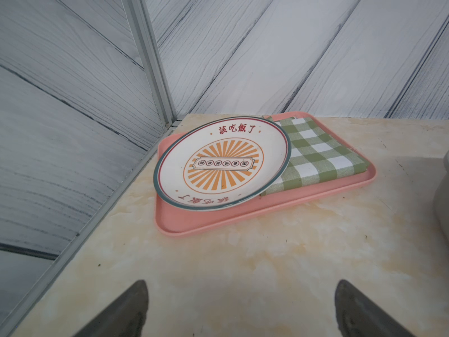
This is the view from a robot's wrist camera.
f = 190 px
In camera coordinates, the pink tray at (177, 222) has a depth of 224 millimetres.
Relative to the gripper, the pink tray at (177, 222) is on the left.
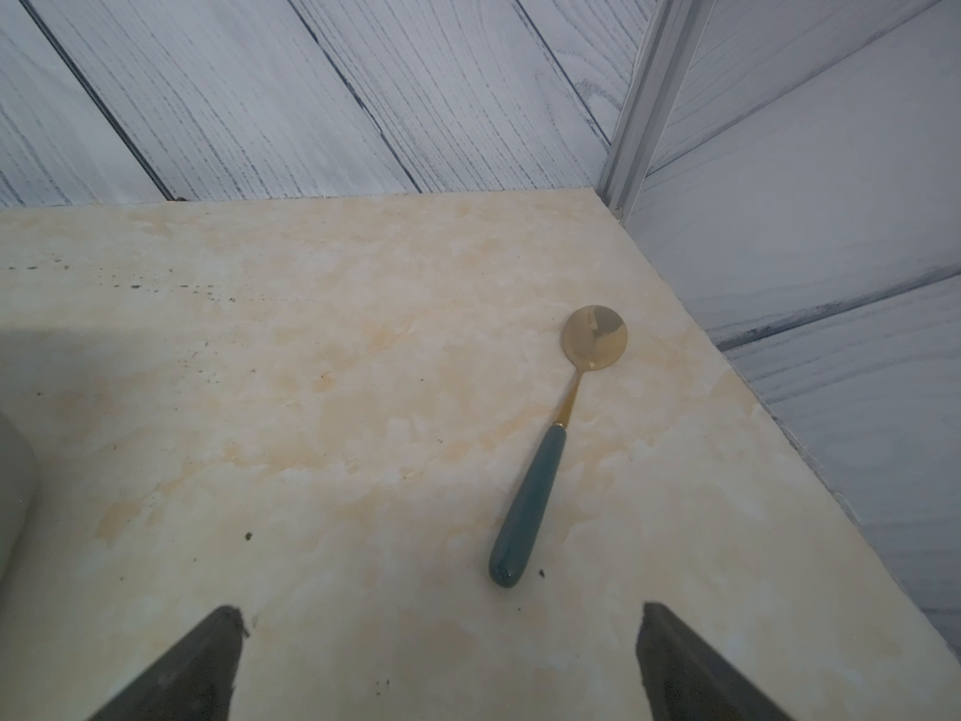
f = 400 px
In camera coordinates, the dark teal handle has a depth of 187 millimetres.
Relative to the gripper, the dark teal handle is on the right.
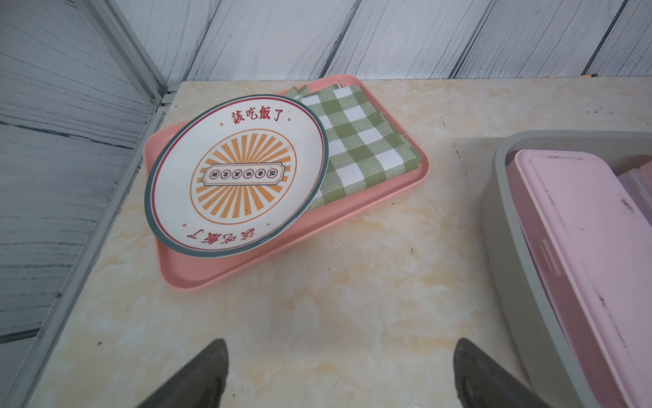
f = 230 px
In camera coordinates, the pale pink pencil case at (587, 231) has a depth of 178 millimetres.
Relative to the gripper, the pink tray at (188, 274) is on the left.
